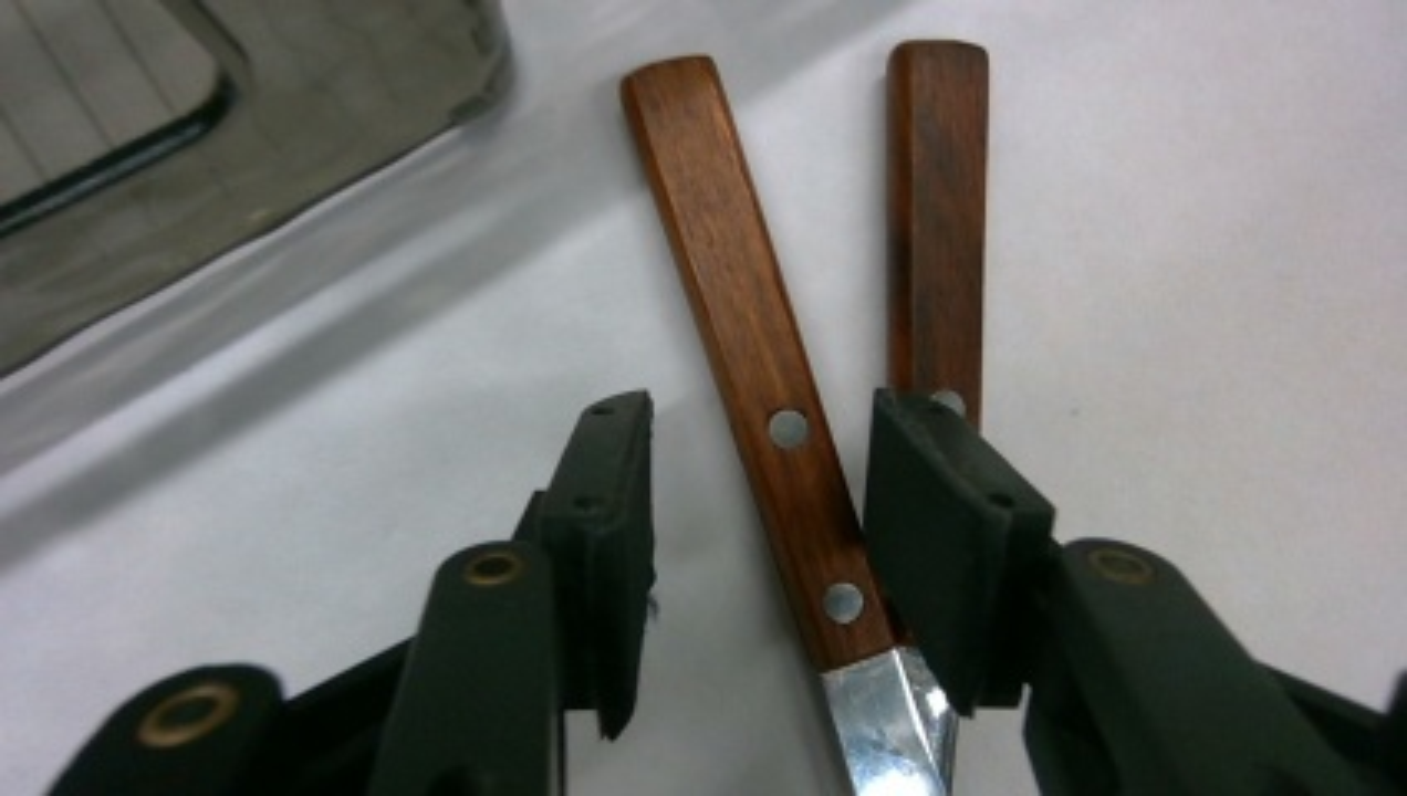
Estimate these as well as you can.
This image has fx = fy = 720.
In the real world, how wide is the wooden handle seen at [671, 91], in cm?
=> 1.4 cm
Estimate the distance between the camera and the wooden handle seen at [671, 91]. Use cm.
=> 11.2 cm
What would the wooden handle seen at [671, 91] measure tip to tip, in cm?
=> 9.7 cm
